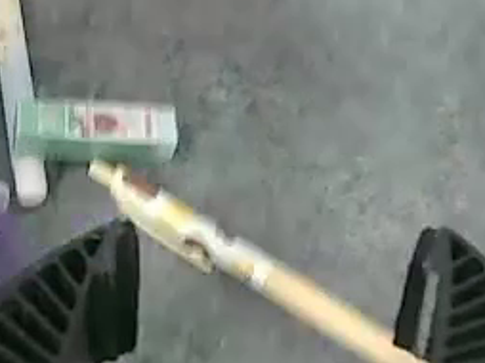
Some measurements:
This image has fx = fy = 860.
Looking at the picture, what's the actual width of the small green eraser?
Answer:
0.021 metres
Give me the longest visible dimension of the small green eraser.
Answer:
0.059 metres
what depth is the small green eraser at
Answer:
0.311 metres
